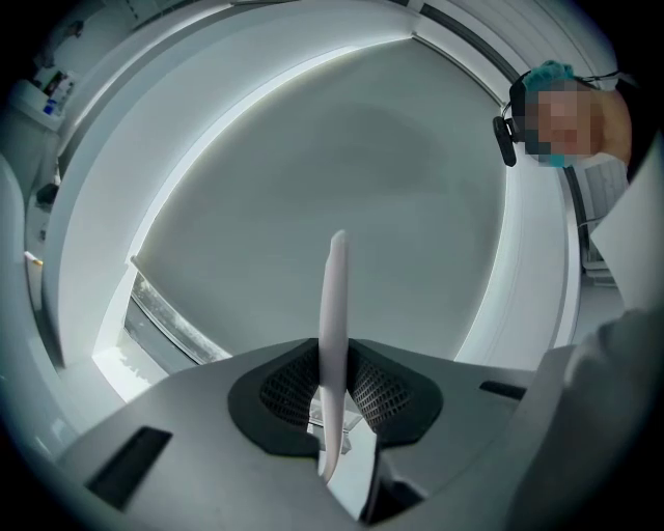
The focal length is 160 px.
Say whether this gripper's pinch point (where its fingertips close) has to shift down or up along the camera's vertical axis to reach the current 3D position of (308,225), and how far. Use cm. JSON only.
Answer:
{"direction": "up", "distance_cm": 12.1}

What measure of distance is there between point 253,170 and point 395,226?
0.973 ft

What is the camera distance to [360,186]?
0.929 ft

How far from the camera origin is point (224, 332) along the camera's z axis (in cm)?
25.0

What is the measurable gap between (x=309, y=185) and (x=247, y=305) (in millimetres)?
247

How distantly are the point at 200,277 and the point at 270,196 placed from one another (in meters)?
0.200

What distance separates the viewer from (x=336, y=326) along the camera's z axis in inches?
3.63

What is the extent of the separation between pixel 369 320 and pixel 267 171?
0.347 meters

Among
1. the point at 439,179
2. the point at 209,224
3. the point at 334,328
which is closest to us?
the point at 334,328

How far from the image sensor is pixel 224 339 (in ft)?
0.819

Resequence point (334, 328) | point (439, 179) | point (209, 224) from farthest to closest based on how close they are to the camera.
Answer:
point (439, 179), point (209, 224), point (334, 328)

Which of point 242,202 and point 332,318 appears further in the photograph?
point 242,202

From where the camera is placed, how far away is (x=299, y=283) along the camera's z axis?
0.270 meters

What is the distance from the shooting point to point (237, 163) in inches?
9.79

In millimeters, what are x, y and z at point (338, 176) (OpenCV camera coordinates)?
(12, -166, 277)

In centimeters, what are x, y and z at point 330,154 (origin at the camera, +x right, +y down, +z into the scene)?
(-0.4, -21.8, 27.4)

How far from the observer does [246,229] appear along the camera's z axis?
0.256 m

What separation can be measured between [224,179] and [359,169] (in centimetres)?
26.5

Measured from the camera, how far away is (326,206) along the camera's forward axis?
0.902 feet

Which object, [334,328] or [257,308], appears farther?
[257,308]

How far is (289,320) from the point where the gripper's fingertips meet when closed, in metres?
0.187

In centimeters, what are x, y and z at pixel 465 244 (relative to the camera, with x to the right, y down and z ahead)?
(33.2, -4.9, 32.3)

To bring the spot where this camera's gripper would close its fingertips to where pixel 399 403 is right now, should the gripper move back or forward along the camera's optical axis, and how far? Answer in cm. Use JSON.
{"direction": "back", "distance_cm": 5.5}

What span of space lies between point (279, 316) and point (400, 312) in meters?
0.237

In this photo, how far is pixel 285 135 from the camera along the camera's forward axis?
0.261m

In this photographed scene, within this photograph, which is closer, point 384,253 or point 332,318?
point 332,318

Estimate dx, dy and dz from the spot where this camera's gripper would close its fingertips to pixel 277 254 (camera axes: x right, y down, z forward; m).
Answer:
(-0.104, -0.069, 0.154)
